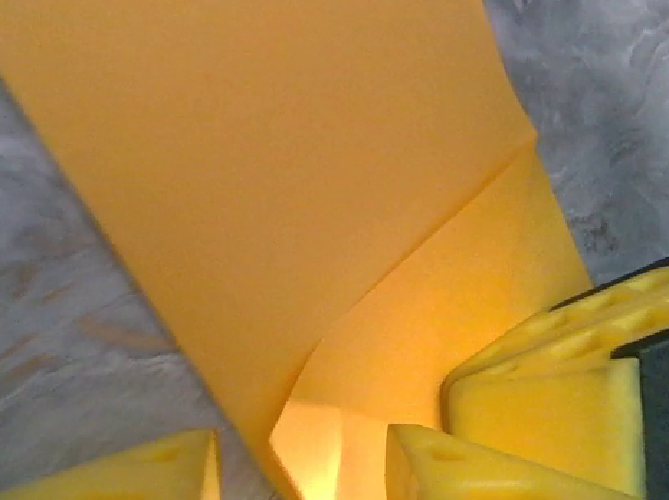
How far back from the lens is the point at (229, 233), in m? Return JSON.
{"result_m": 0.10}
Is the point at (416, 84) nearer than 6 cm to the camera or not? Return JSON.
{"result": false}
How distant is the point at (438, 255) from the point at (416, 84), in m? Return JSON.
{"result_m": 0.04}
